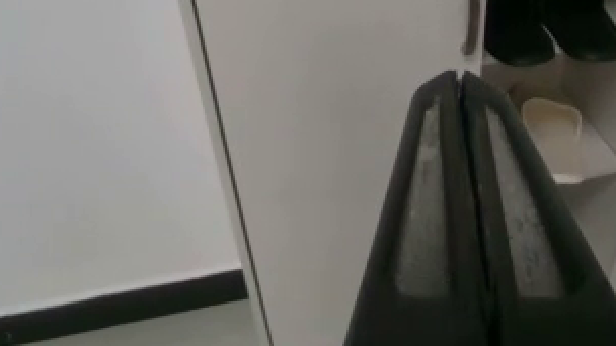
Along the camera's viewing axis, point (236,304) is 1049 millimeters out.
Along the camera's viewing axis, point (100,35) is 753 millimeters out.
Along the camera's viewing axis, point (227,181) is 567 millimeters out.
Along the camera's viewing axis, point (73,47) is 759 millimeters out.
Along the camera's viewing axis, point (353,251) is 667 millimeters out.
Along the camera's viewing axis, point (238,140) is 547 millimeters out.
